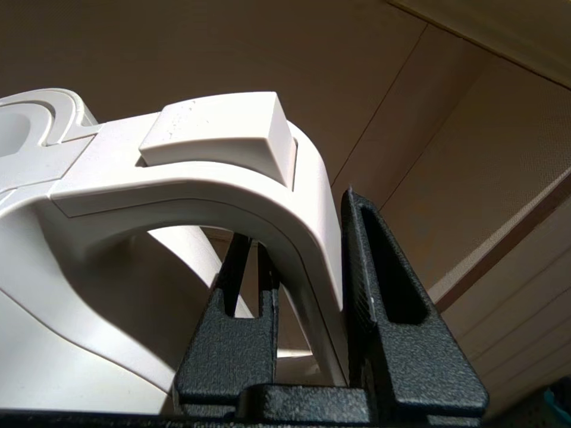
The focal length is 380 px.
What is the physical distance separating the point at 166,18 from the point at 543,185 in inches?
11.40

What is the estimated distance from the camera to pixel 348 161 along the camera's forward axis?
16.37 inches

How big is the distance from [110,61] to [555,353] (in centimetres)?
112.6

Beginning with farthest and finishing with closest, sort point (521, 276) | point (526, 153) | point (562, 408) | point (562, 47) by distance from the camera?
point (562, 408), point (521, 276), point (526, 153), point (562, 47)

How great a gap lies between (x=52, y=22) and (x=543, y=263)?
0.769 meters

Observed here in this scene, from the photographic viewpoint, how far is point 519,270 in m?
0.674

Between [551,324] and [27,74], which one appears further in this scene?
[551,324]

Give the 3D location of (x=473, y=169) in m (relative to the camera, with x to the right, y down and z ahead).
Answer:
(0.130, -0.031, 0.269)

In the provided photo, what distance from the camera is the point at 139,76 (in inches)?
12.98

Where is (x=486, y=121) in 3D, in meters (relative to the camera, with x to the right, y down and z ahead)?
(0.140, -0.064, 0.269)

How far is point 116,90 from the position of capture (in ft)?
1.098

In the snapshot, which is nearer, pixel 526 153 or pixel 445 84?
pixel 526 153

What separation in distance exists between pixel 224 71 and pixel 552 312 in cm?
83.0

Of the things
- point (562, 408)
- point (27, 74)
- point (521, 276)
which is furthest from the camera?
point (562, 408)

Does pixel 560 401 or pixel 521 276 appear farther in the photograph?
pixel 560 401

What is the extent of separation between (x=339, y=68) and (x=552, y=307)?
28.75 inches

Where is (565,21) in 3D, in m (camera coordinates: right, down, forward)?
(0.110, -0.076, 0.153)

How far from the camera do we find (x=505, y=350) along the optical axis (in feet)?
2.968

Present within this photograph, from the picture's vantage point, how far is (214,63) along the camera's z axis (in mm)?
331

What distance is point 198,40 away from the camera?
0.318 m

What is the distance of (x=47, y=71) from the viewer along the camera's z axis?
0.316 meters

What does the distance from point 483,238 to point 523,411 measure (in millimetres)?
1226

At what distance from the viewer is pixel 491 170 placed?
0.823 feet
